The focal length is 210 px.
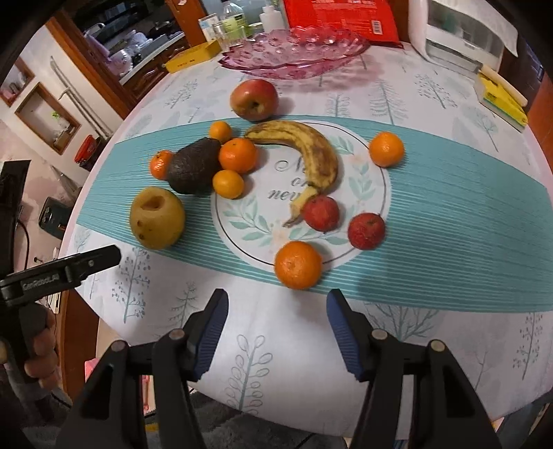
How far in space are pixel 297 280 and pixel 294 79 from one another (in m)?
0.35

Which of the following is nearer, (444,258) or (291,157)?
(444,258)

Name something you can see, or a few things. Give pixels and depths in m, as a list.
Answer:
- banana [311, 149]: 0.202 m
- apple [254, 98]: 0.230 m
- orange [298, 264]: 0.163 m
- yellow pear [157, 218]: 0.190 m
- avocado [194, 166]: 0.211 m

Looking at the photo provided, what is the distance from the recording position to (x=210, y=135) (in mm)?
258

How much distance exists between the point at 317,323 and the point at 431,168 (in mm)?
222

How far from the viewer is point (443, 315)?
14.5 centimetres

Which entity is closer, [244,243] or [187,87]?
[244,243]

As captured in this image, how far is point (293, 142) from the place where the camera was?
221mm

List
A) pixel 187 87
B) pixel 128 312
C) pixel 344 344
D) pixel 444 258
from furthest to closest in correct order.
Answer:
pixel 187 87 → pixel 128 312 → pixel 444 258 → pixel 344 344

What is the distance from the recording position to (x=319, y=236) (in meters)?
0.20

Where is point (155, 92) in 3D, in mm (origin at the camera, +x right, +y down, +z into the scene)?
(-385, -460, 464)

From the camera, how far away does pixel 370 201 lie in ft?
0.66

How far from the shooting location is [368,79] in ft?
0.90

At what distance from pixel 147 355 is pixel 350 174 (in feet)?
0.76

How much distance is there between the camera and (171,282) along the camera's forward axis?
0.712 ft

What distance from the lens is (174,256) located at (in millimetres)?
228

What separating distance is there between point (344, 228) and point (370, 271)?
4.9 cm

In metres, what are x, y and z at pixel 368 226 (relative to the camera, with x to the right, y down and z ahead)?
(0.076, -0.009, 0.164)
